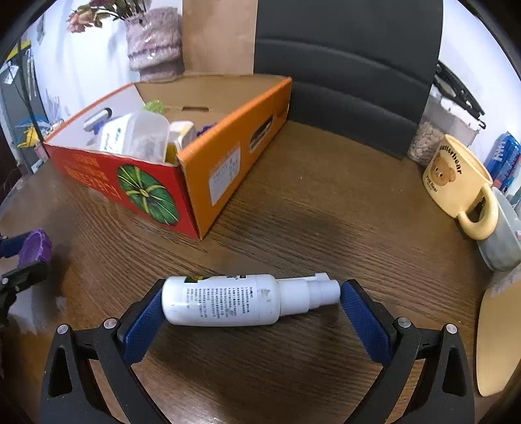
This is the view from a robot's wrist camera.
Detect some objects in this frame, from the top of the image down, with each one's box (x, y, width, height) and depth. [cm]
orange cardboard box: [46, 75, 246, 163]; 10.5 cm
clear plastic container: [89, 110, 81, 53]; 12.3 cm

